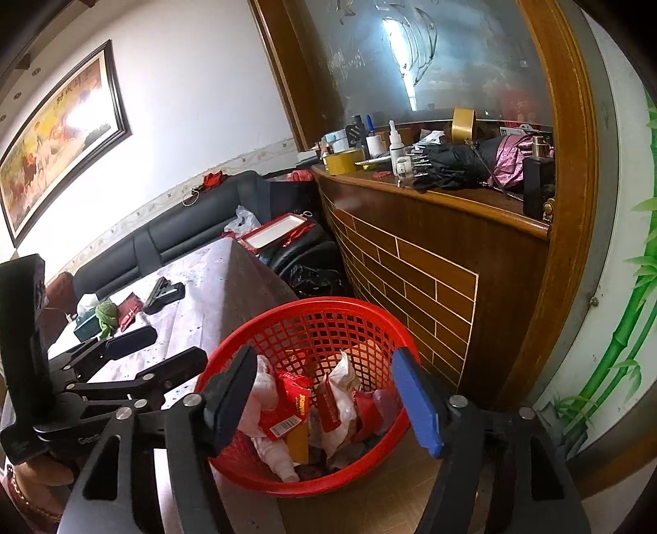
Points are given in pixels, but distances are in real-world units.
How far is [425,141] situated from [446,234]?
0.726 ft

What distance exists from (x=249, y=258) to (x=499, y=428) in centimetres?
74.3

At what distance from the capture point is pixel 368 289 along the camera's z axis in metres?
0.798

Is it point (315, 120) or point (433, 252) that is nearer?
point (433, 252)

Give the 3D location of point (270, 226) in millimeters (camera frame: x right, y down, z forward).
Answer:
(-267, -284, 1211)

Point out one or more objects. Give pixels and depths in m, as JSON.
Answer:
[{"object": "red packet", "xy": [129, 308], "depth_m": 0.477}]

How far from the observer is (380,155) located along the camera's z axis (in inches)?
22.43

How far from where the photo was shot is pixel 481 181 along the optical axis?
0.940 feet

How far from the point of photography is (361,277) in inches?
32.44

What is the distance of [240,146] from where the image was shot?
148.1 cm

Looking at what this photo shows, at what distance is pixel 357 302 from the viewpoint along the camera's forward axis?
261mm

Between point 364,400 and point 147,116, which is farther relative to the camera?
point 147,116

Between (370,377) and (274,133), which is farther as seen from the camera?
(274,133)

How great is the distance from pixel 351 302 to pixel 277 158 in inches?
63.70

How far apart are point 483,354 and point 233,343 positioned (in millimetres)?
409

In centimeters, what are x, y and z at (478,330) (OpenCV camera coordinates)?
(26.5, 8.0, 36.9)

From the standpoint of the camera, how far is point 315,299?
0.283m

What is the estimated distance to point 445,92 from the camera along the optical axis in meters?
0.352
